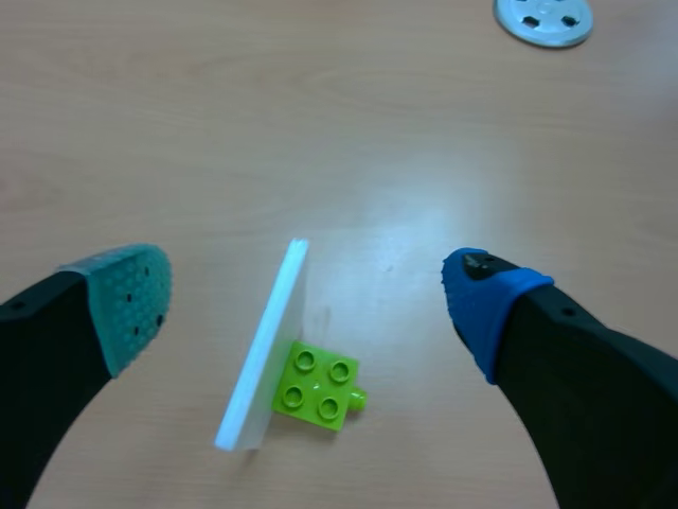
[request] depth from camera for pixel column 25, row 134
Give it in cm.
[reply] About 25.2 cm.
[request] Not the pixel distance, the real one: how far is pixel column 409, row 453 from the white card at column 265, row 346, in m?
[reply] About 0.115 m.
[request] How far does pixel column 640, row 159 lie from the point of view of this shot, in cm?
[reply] About 28.1 cm.
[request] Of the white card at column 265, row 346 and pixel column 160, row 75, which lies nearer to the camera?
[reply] The white card at column 265, row 346.
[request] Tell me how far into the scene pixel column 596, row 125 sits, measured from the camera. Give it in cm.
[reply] About 29.0 cm.
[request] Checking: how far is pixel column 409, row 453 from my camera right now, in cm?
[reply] About 19.9 cm.
